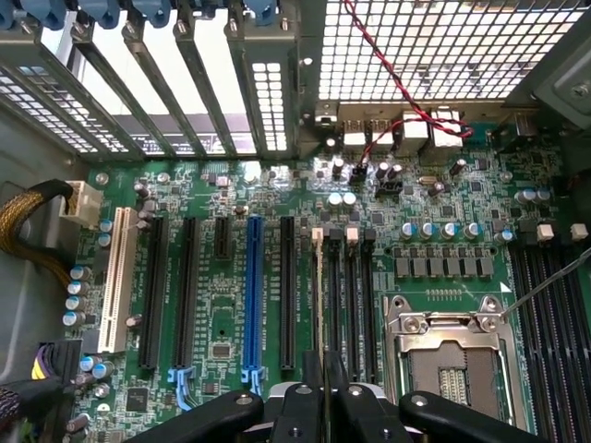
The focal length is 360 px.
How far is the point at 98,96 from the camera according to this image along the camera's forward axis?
183 millimetres

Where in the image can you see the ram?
(319, 294)

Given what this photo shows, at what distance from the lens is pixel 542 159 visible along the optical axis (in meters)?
0.247

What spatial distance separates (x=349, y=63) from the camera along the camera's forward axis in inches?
7.37

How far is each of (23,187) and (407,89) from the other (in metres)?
0.224

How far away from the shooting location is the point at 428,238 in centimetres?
23.1

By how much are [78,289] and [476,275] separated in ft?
0.799

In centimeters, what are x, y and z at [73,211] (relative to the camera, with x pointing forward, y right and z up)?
(21.5, -13.2, 0.8)

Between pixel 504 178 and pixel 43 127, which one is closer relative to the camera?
pixel 43 127

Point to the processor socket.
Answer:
[442, 322]

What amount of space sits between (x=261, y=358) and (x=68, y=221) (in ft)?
0.491

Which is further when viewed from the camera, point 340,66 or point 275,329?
point 275,329

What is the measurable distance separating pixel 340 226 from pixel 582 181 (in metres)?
0.156

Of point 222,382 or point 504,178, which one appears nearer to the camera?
point 222,382

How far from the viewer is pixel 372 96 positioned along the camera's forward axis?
21.4 centimetres

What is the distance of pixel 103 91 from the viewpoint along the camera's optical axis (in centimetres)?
18.0

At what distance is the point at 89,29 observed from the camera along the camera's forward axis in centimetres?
14.5

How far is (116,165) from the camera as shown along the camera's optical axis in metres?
0.250

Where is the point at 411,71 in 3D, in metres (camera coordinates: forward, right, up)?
(0.193, 0.062, 0.082)
